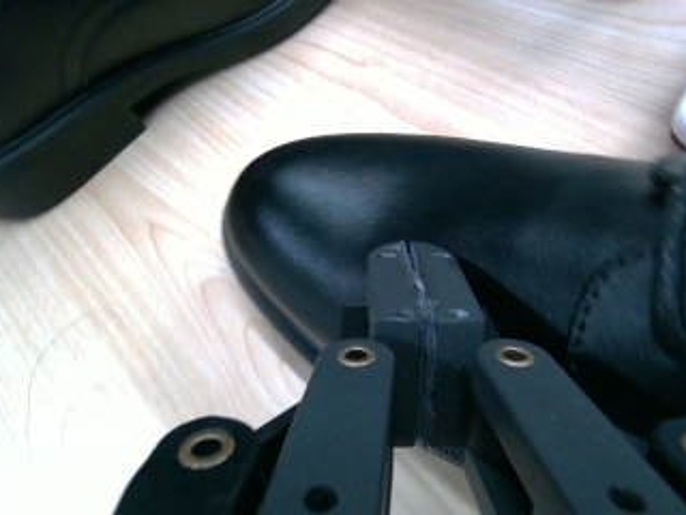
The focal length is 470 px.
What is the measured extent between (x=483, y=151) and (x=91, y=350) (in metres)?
0.172

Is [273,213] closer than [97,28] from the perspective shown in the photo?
Yes

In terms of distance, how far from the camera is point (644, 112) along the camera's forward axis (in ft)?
0.581

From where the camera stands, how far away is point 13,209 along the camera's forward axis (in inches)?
9.38

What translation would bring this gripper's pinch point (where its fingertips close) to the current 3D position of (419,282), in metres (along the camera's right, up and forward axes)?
(-0.001, 0.002, -0.022)

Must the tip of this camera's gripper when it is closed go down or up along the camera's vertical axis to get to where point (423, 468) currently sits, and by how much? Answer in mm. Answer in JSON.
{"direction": "down", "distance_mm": 56}

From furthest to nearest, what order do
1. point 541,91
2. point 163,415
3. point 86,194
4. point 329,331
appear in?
point 86,194 > point 541,91 > point 163,415 > point 329,331

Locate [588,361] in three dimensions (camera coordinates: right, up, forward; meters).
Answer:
(0.044, -0.019, 0.082)

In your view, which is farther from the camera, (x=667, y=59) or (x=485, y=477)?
(x=667, y=59)

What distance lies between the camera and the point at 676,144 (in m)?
0.166

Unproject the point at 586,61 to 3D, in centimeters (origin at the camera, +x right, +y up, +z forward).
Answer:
(10.7, 8.6, 19.7)

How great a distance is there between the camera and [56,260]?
22.7cm

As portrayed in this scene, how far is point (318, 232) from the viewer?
128 mm

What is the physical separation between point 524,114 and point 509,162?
9.3cm

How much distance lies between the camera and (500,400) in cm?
6.2

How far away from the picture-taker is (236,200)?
0.549ft

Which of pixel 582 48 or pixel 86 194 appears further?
pixel 86 194

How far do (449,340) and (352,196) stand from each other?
0.061 meters

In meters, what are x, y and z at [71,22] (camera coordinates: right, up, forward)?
(-0.114, 0.099, 0.201)

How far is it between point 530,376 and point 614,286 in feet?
0.096

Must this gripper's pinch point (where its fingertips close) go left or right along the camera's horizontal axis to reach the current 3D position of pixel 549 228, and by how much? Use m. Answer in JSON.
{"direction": "right", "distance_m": 0.026}

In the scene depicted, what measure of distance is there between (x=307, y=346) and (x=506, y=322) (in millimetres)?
76

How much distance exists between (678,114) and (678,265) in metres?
0.102

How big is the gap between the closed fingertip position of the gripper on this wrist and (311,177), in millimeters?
50

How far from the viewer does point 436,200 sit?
0.371 ft

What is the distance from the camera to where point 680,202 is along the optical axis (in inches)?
3.10

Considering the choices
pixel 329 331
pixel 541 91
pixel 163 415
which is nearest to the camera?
pixel 329 331
